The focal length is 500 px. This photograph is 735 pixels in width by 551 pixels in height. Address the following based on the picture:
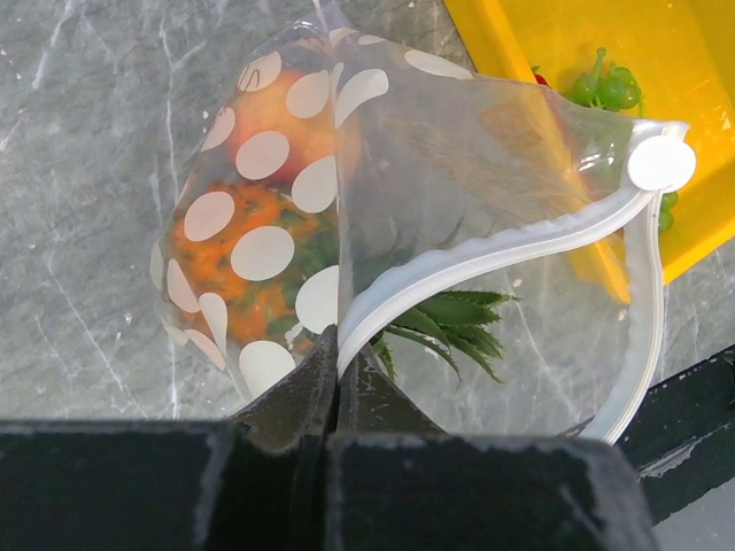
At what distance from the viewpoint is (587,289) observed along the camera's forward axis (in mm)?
414

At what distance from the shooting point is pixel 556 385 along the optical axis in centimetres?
40.8

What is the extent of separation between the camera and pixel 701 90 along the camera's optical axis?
43.6 cm

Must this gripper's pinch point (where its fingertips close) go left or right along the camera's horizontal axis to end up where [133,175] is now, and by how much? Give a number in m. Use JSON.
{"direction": "left", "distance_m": 0.146}

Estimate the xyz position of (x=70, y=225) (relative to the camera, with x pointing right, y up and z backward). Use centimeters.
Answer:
(-18.8, 3.2, -31.2)

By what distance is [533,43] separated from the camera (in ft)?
1.287

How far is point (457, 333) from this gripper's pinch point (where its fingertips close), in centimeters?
10.4

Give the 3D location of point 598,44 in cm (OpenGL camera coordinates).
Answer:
(19.2, 19.2, -40.8)

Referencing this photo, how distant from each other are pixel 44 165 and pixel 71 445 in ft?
1.113

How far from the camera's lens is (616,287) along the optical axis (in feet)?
1.174

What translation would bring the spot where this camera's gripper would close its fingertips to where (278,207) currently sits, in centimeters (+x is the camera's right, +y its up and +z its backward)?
(-3.0, 4.6, -5.2)

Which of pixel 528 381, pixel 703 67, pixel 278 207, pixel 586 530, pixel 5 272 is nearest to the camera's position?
pixel 586 530

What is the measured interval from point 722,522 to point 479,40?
0.482 metres

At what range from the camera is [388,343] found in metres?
0.369

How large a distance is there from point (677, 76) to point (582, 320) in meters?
0.230

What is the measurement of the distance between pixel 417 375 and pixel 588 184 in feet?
0.843

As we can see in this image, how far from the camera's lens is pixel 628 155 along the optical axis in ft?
0.460

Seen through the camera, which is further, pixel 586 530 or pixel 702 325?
pixel 702 325

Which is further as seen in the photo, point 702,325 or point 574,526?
point 702,325

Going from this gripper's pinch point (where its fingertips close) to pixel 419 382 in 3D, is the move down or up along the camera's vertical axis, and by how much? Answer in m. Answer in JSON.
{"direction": "down", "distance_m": 0.063}

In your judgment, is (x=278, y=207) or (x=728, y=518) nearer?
(x=278, y=207)

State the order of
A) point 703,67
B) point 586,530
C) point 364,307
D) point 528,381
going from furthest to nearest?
1. point 703,67
2. point 528,381
3. point 364,307
4. point 586,530

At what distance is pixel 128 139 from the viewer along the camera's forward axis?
320 millimetres

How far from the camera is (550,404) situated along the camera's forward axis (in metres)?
0.407

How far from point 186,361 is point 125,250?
83 millimetres

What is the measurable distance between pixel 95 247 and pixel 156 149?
2.93 inches

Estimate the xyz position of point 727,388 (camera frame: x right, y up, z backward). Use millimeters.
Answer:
(334, -105, -455)
